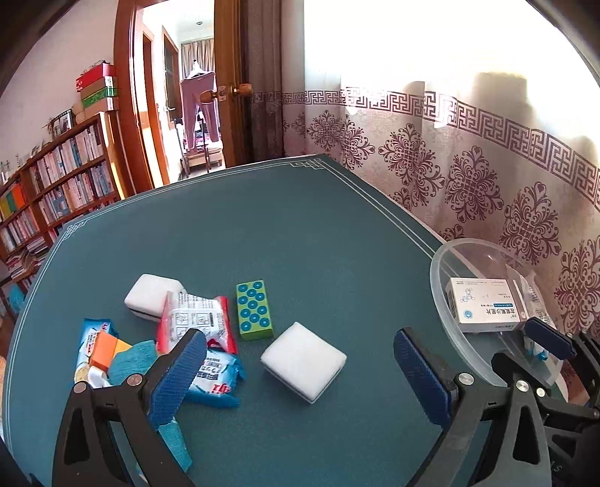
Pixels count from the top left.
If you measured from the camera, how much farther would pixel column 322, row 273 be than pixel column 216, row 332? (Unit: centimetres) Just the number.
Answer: 8.3
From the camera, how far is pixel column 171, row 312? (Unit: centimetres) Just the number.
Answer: 17.5
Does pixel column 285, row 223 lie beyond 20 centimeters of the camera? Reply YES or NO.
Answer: YES
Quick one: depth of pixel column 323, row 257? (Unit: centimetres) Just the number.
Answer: 28.3
